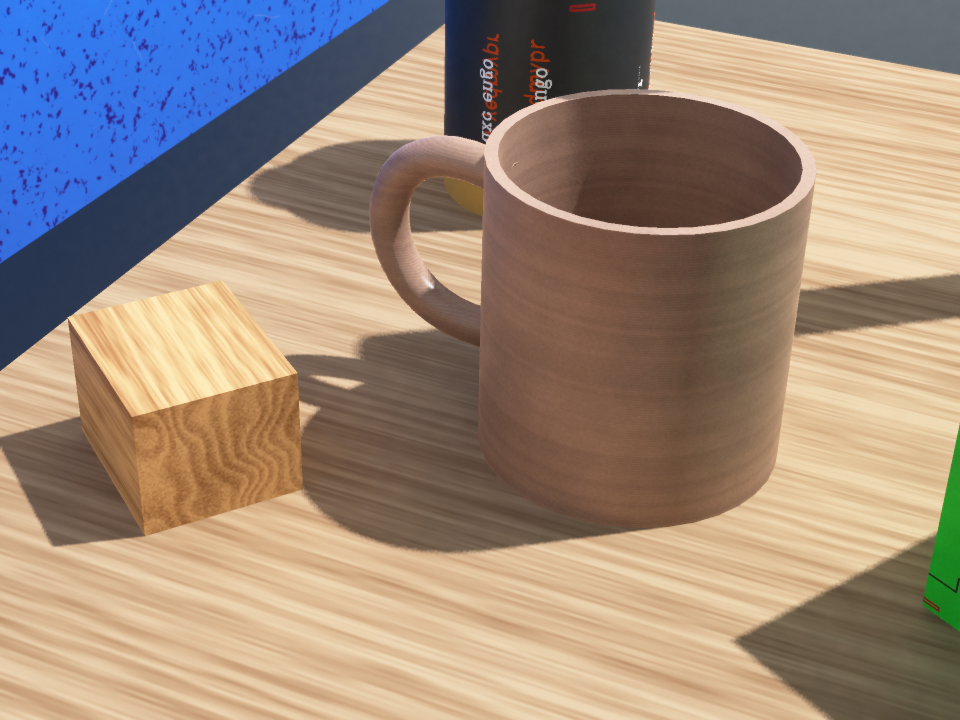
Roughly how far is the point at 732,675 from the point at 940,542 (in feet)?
0.172

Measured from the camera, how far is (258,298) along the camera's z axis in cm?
47.4

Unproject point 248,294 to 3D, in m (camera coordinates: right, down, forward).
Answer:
(-0.064, -0.018, 0.476)

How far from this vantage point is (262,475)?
15.46 inches

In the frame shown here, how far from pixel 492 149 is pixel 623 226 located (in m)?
0.044

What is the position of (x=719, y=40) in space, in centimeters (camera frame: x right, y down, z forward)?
(8.9, -11.9, 63.9)

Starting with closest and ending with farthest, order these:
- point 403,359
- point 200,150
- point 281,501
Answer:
point 281,501, point 403,359, point 200,150

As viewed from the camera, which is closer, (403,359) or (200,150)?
(403,359)

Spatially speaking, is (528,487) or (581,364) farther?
(528,487)

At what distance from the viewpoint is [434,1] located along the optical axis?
2.200ft

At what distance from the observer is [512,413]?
392 millimetres

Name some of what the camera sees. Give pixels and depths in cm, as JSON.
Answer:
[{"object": "mug", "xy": [617, 315], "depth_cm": 36.2}]

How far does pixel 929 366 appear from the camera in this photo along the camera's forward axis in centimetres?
45.1

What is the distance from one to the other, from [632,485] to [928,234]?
0.577 feet

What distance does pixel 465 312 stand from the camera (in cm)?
42.6

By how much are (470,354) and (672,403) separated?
0.091 meters

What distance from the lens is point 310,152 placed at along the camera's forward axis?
552 mm

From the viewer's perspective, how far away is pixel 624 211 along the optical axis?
0.426 m
